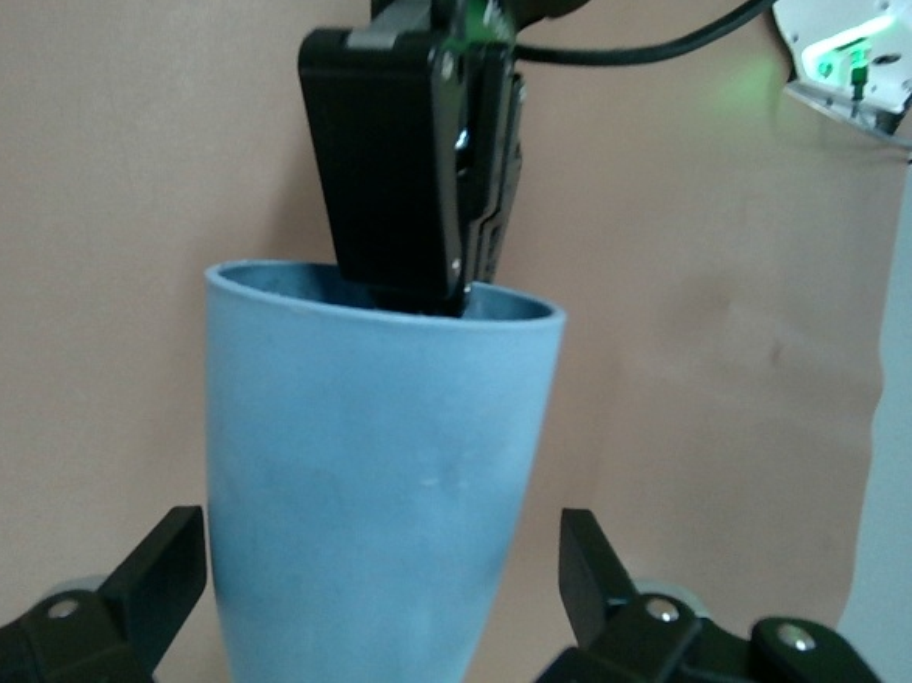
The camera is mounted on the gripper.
Estimate the straight-line distance from the gripper tips to the cup. Reply in plain English.
Estimated at 6.3cm.
